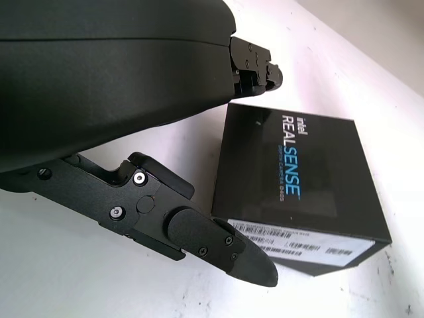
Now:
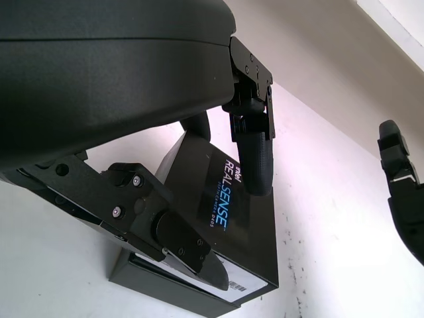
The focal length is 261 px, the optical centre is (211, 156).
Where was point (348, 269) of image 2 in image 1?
out of view
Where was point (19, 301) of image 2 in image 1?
[140, 264]
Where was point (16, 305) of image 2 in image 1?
[138, 268]
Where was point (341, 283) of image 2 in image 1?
out of view
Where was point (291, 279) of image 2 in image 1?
hidden
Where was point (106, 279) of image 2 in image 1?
hidden
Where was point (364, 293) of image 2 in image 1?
out of view
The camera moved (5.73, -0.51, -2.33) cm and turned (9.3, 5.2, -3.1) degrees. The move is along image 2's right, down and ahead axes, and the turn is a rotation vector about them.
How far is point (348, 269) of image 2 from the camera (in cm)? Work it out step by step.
Same point in image 1: out of view, so can't triangulate
Estimated depth ≈ 38.2 cm
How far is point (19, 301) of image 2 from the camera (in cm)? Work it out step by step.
Same point in image 1: (140, 264)
Lens distortion: small
Without the rotation = (140, 264) rotated by (-9.3, -5.2, 3.1) degrees = (99, 317)
Disparity in x = 99 − 19 = 80 px
Pixels from centre = 99 − 211 = -112 px
Depth = (focal length × move right − pixels from centre × move ahead) / disparity = (261 × 5.73 − (-112) × (-2.33)) / 80 = (1495.53 − 260.96) / 80 = 1234.57 / 80 = 15.4 cm
